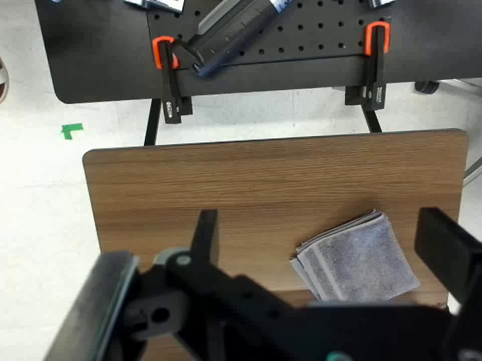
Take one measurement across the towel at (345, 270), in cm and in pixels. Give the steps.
Physical size ~ 17.9 cm
Edges: (308, 288), (399, 246)
Apparent size = sqrt((399 - 308)**2 + (288 - 246)**2) = 100 px
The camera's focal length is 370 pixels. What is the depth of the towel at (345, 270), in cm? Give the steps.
Depth = focal length * physical size / apparent size = 370 * 17.9 / 100 = 66.2 cm
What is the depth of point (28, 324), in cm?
155.8
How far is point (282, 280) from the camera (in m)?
0.694
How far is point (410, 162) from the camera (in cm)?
62.5
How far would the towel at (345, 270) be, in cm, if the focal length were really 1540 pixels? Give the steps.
Depth = focal length * physical size / apparent size = 1540 * 17.9 / 100 = 275.7 cm
